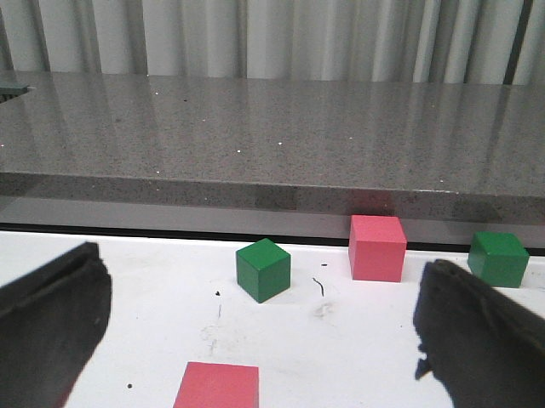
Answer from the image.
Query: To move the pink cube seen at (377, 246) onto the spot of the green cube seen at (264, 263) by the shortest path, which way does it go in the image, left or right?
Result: left
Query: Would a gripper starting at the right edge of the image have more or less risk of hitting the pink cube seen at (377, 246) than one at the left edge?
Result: more
